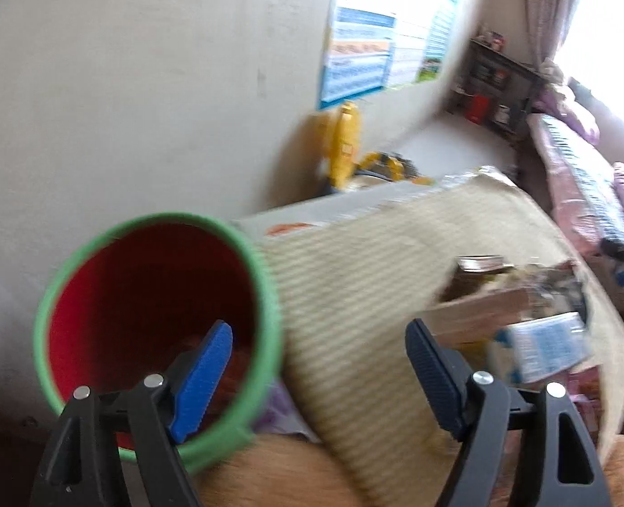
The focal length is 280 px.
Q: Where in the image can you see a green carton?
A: I can't answer that: there isn't a green carton in the photo.
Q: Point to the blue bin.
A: I can't tell, because I don't see any blue bin.
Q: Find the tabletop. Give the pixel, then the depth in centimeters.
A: (367, 275), 27.7 cm
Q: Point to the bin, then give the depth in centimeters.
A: (160, 329), 30.7 cm
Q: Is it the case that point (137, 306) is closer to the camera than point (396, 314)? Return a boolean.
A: False
